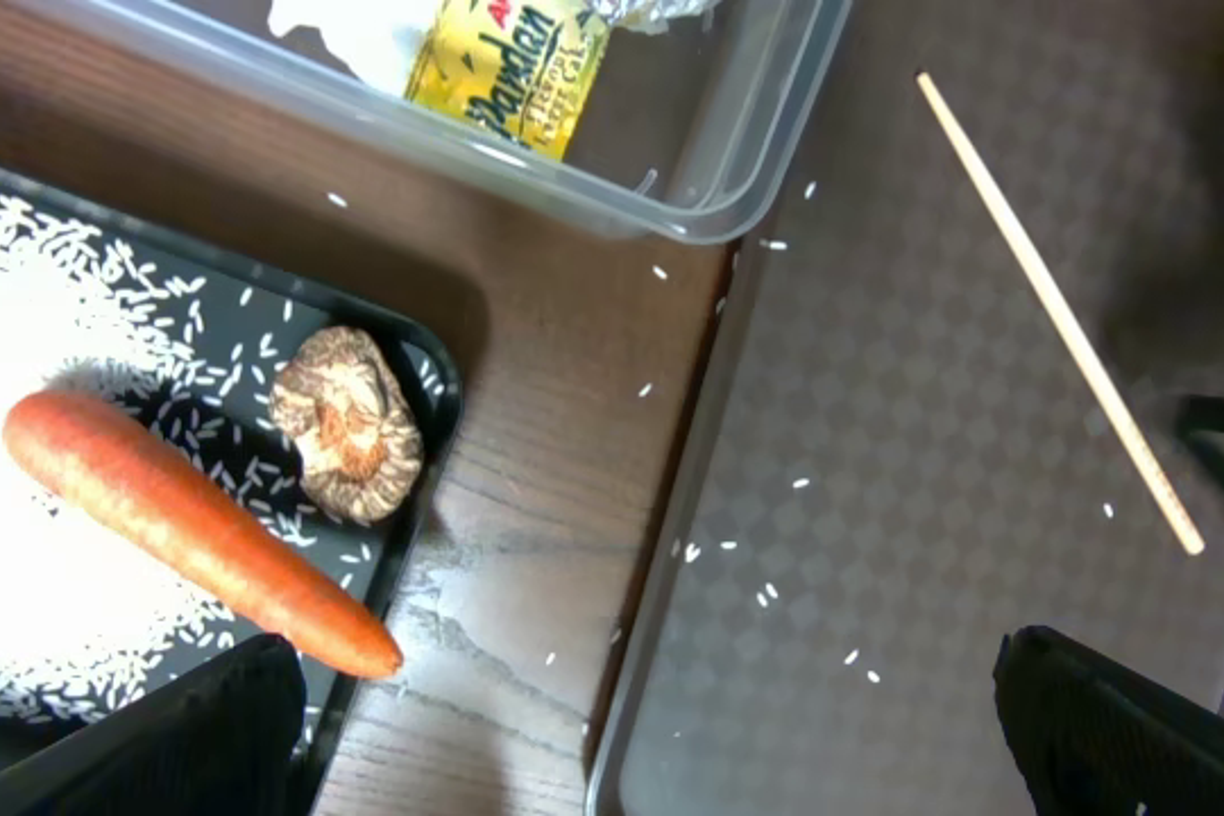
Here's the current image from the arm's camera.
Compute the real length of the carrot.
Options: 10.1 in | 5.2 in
5.2 in
